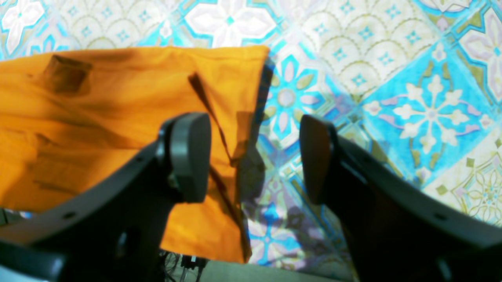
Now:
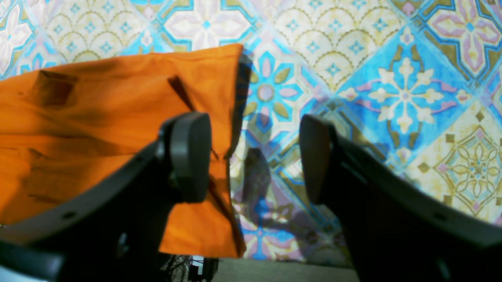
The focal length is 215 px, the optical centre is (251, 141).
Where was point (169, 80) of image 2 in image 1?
[189, 77]
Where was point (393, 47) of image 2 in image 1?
[424, 62]
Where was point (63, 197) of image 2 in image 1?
[70, 187]
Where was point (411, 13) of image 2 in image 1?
[445, 29]
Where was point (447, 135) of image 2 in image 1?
[468, 159]
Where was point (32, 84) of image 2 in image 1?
[43, 68]
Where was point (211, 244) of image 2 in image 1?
[217, 247]
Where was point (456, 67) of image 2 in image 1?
[482, 91]
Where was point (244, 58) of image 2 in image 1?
[267, 61]
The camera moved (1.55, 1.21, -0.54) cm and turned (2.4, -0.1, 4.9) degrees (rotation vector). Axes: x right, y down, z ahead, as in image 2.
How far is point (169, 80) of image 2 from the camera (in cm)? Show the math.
Same point in image 1: (189, 77)
Lens distortion: small
With the camera's turn undone = (189, 77) rotated by (-2.4, 0.1, -4.9) degrees = (185, 92)
Shift in x = 185 - 169 = 16 px
Pixels from centre = 185 - 251 = -66 px
Depth = (focal length × move right - pixels from centre × move ahead) / shift = (215 × 1.55 - (-66) × (-0.54)) / 16 = (333.25 - 35.64) / 16 = 297.61 / 16 = 18.6 cm
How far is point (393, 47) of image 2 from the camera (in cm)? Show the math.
Same point in image 1: (424, 62)
Lens distortion: small
With the camera's turn undone = (424, 62) rotated by (-2.4, 0.1, -4.9) degrees = (415, 58)
Shift in x = 415 - 393 = 22 px
Pixels from centre = 415 - 251 = 164 px
Depth = (focal length × move right - pixels from centre × move ahead) / shift = (215 × 1.55 - 164 × (-0.54)) / 22 = (333.25 - (-88.56)) / 22 = 421.81 / 22 = 19.2 cm
